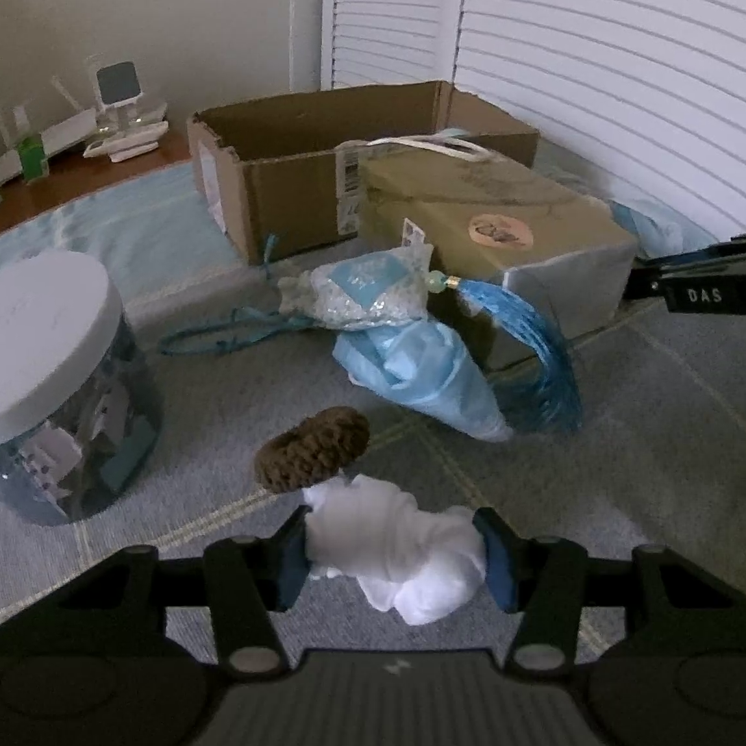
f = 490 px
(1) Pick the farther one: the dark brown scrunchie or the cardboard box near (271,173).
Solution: The cardboard box.
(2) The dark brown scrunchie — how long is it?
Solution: 0.040m.
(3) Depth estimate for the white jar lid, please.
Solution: 0.125m.
